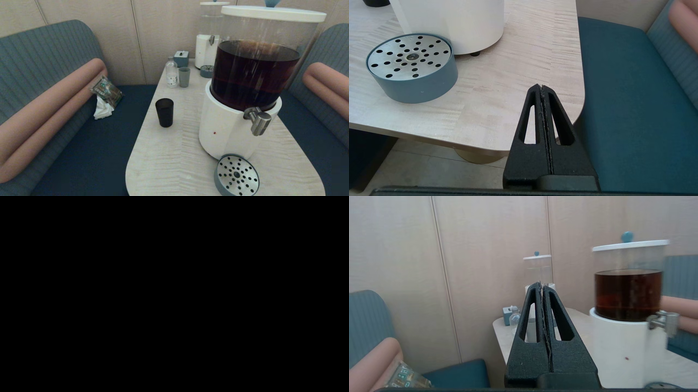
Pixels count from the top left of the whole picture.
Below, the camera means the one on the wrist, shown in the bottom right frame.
The distance between the lens and the tap at pixel column 665, row 323 is 1.4 feet.
The spot at column 616, row 285 sits 1.6 feet from the camera.
From the camera's viewpoint, the farther of the spot at column 459, row 286 and the spot at column 627, row 218 is the spot at column 627, row 218.
